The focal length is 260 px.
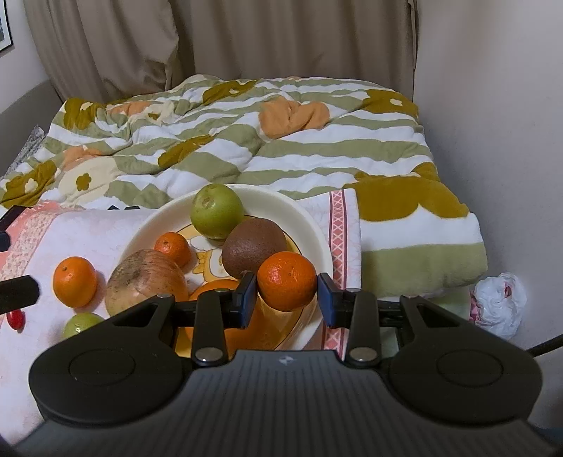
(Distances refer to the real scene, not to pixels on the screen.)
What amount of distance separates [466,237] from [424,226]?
75mm

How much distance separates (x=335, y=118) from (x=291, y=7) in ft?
2.176

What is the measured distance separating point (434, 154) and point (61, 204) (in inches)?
54.46

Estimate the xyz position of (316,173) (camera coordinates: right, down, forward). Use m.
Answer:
(0.070, -0.100, 0.572)

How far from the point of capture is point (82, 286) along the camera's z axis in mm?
204

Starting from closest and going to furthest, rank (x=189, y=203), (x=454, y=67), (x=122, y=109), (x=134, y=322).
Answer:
(x=134, y=322) < (x=189, y=203) < (x=454, y=67) < (x=122, y=109)

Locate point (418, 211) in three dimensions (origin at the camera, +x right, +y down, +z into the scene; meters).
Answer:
(0.205, -0.011, 0.365)

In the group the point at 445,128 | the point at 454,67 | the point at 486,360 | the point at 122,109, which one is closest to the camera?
the point at 486,360

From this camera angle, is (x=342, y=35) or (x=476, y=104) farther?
(x=342, y=35)

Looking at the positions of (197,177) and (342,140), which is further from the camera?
(342,140)

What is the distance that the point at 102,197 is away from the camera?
2.103 feet

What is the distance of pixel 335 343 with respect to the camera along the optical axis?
0.577 ft

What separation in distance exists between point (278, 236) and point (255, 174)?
0.449 m

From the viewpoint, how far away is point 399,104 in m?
0.809

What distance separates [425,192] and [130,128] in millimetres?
1000

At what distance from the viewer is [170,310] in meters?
0.082

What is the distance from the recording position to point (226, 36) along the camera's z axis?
3.439 ft

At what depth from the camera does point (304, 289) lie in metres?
0.132

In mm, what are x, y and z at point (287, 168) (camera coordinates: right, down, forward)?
(7, -123, 639)

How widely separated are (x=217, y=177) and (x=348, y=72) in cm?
95.8

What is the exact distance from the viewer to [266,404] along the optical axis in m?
0.042

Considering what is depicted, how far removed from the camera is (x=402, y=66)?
3.151 feet

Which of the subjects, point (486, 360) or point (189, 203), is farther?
point (189, 203)
